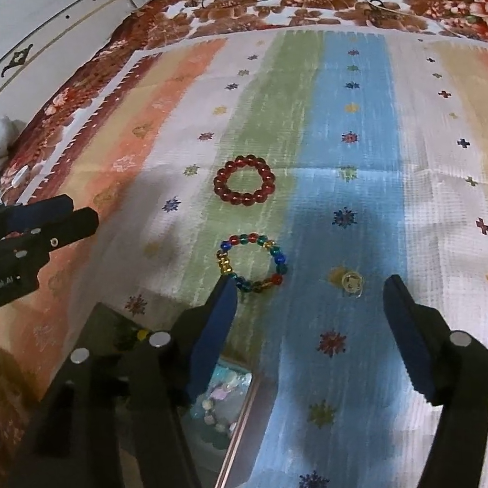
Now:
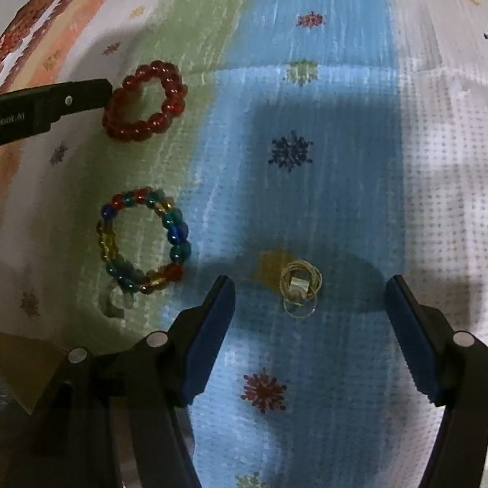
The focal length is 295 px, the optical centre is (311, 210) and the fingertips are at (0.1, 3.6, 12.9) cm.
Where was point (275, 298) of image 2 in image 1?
[339, 290]
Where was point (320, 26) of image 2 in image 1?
[356, 142]
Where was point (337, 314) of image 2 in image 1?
[373, 296]
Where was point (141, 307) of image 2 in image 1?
[251, 302]
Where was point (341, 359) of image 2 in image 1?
[377, 318]
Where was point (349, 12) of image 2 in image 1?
[373, 131]
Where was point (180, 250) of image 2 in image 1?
[283, 267]
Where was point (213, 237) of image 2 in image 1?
[302, 261]
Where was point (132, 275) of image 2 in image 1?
[245, 282]
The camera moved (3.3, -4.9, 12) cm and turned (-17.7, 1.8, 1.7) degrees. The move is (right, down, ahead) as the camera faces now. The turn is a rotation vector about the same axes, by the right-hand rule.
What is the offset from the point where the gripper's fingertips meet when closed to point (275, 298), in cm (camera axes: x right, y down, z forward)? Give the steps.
Same point in image 1: (339, 290)
Lens distortion: small
Corrected for the turn = (339, 290) rotated by (17.7, -1.8, -1.7) degrees = (330, 196)
Parallax in y = 196 - 298 = -102 px
Pixels from centre = 196 - 210 = -14 px
Depth = (focal length · move down - pixels from centre · move ahead) / parallax = (295 · (-4.9) - (-14) · 12) / (-102) = (-1445.5 - (-168)) / (-102) = -1277.5 / (-102) = 12.5 cm
Right of the camera ≈ -1.6 cm
Down from the camera ≈ 3.9 cm
Offset = (right, down, depth) - fingertips = (-1.6, 3.9, 12.5) - (0.1, 3.6, 12.9) = (-1.7, 0.3, -0.4) cm
Between the fingers? yes
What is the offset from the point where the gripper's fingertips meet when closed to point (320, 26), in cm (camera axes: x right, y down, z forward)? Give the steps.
Same point in image 1: (356, 142)
Lens distortion: noticeable, but triangulation still works here
Corrected for the turn = (356, 142) rotated by (17.7, -1.8, -1.7) degrees = (348, 34)
Parallax in x = 348 - 320 = 28 px
Pixels from centre = 348 - 311 = 37 px
Depth = (focal length · move right - pixels from centre · move ahead) / parallax = (295 · 3.3 - 37 · 12) / 28 = (973.5 - 444) / 28 = 529.5 / 28 = 18.9 cm
Right of the camera ≈ 0.6 cm
Down from the camera ≈ -13.8 cm
Offset = (right, down, depth) - fingertips = (0.6, -13.8, 18.9) - (0.1, 3.6, 12.9) = (0.5, -17.4, 6.0) cm
Between the fingers? no
